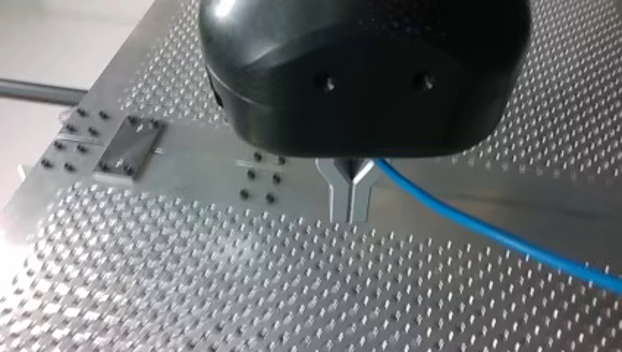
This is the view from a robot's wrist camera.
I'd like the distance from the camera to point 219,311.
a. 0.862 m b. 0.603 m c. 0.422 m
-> c
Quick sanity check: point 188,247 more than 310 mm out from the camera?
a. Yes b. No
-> a
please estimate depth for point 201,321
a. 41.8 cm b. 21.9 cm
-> a
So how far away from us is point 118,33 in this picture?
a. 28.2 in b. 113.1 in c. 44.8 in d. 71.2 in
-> d
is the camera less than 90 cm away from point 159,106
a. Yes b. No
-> a
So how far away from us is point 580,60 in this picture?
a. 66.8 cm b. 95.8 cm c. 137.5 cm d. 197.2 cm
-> a
